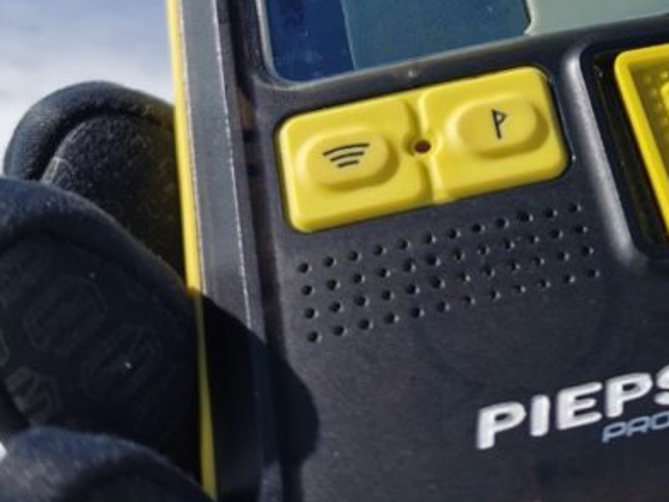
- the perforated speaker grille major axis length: 3 cm
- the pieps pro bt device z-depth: 27 cm
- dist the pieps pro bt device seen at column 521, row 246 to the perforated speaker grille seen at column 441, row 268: 1 cm
